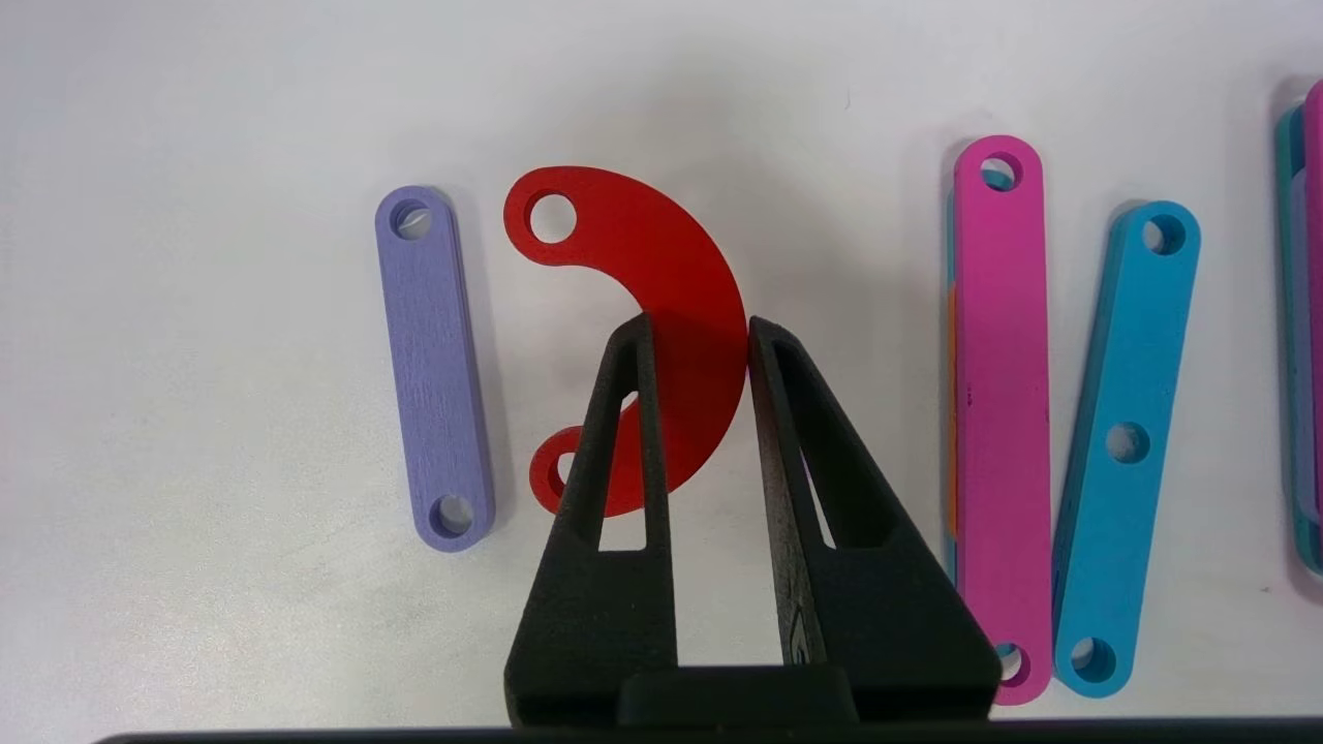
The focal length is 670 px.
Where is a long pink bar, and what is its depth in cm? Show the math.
Pixel: (1004, 458)
Edges: (997, 136), (1007, 704)
Size in pixels = sqrt((1007 - 997)^2 + (704 - 136)^2) = 568 px
True size: about 13.1 cm
Depth = focal length * true size / size in pixels = 670 * 13.1 / 568 = 15.5 cm
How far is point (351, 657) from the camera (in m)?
0.160
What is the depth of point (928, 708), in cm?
6.5
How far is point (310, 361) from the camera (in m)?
0.167
